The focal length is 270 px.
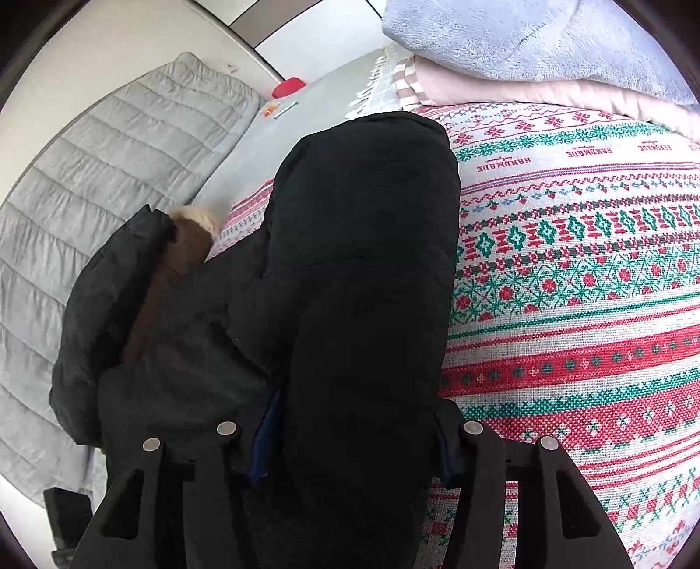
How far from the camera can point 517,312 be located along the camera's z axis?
0.109 meters

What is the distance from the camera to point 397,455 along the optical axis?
2.72 inches

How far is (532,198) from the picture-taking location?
0.430 feet

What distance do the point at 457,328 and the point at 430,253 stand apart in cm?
4.2

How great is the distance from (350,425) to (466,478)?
0.128ft

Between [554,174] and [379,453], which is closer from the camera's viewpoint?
[379,453]

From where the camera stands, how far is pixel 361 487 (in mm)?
64

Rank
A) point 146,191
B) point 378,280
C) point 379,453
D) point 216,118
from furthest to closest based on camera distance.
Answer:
point 216,118 > point 146,191 > point 378,280 > point 379,453

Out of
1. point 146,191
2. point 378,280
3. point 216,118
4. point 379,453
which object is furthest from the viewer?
point 216,118

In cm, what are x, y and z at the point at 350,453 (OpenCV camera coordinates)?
(0.0, 5.1, 7.0)

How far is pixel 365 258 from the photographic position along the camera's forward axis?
0.357 feet

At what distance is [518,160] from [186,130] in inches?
43.02

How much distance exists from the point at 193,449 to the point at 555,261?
16.9cm

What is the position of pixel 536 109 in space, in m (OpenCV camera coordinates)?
(0.163, -0.160, 0.158)

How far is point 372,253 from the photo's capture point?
110 millimetres

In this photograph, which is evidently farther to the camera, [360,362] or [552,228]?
[552,228]

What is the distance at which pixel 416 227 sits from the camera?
111 mm

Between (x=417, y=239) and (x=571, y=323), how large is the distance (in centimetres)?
8.1

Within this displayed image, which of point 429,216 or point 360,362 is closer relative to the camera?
point 360,362

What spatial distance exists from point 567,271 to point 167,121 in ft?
3.904

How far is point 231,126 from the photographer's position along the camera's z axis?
923mm

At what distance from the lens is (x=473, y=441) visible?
0.064 meters

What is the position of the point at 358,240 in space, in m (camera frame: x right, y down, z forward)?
(0.003, -0.019, 0.113)
